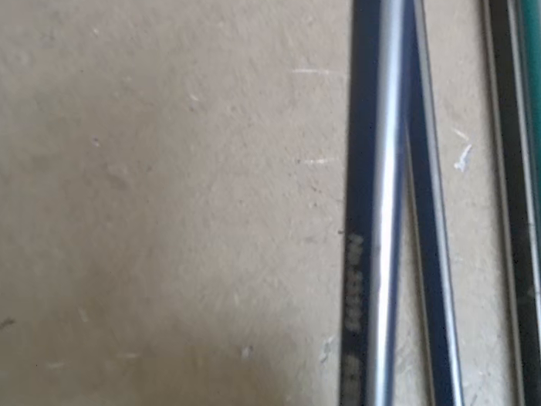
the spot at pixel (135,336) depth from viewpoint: 109mm
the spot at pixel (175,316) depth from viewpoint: 111mm
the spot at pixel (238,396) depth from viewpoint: 112mm
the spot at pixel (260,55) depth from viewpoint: 117mm
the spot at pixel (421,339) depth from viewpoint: 119mm
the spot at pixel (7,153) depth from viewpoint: 108mm
